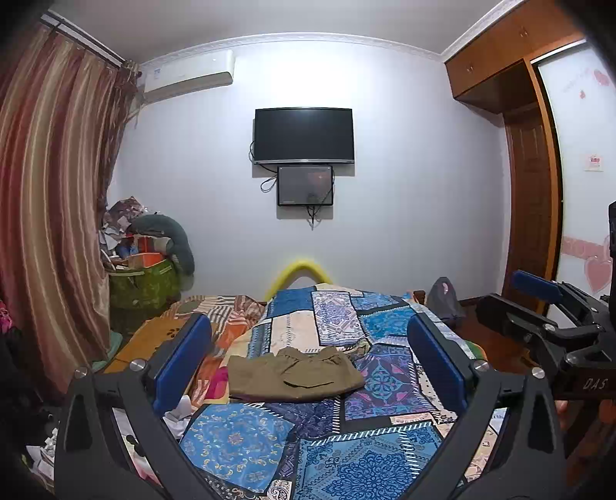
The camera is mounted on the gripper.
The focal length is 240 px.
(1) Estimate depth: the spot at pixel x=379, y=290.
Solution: 6.1 ft
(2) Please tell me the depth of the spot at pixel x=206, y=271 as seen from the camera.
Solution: 5.7 ft
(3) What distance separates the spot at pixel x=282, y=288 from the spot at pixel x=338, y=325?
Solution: 3.3 ft
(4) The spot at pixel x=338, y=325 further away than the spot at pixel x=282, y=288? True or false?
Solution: false
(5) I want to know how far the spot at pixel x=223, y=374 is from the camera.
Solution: 1.9 ft
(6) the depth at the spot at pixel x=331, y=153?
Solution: 5.2 ft
